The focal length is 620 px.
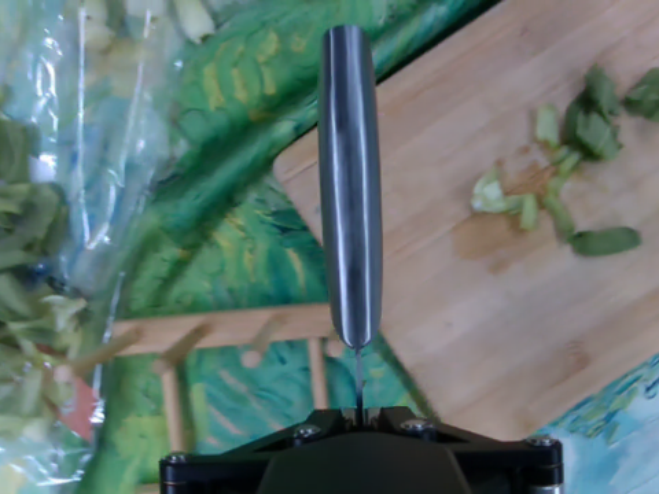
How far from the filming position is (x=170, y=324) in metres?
0.405

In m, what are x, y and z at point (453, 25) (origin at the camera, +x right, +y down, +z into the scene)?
(0.075, -0.134, 0.374)

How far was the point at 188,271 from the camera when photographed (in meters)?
0.411

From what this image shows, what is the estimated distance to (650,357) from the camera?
0.393 meters

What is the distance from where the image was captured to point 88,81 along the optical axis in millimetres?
400

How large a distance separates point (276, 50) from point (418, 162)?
0.114 metres

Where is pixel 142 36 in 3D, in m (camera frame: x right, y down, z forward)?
(-0.116, -0.131, 0.397)

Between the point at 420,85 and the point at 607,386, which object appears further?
the point at 607,386

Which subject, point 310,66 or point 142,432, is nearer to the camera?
point 310,66

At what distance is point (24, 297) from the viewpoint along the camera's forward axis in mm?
403

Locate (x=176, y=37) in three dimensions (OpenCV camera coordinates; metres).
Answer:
(-0.095, -0.131, 0.397)

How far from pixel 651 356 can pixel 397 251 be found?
180 millimetres

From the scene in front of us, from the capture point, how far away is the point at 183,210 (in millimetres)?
385

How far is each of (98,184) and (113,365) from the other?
0.119 meters

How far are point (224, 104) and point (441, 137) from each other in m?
0.139

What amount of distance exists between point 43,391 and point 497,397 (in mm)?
296

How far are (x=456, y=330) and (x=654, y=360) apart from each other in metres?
0.139

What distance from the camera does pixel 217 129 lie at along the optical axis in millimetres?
401

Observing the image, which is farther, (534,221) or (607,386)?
(607,386)

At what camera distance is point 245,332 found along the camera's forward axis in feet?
1.308

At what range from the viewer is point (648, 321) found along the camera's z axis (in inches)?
15.31
